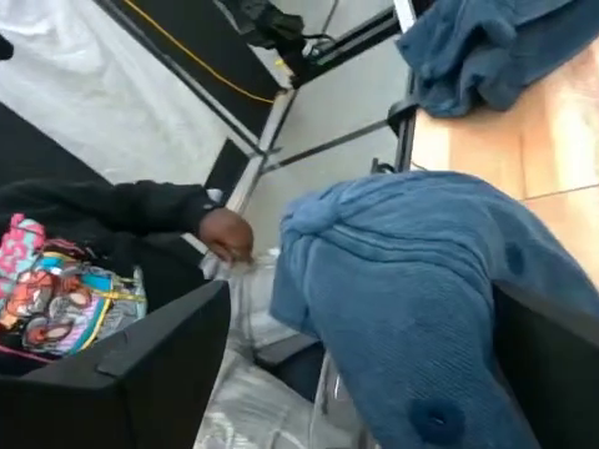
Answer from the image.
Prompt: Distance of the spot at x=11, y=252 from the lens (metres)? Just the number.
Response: 0.64

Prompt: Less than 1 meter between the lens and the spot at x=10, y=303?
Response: yes

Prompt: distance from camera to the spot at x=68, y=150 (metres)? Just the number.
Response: 1.72

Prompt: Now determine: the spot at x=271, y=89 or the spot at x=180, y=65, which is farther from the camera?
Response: spot at x=271, y=89

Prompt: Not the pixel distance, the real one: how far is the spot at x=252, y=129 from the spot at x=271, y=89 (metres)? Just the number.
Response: 0.42

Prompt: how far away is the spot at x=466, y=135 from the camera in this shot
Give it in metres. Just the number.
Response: 0.41

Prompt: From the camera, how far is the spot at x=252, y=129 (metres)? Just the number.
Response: 2.64

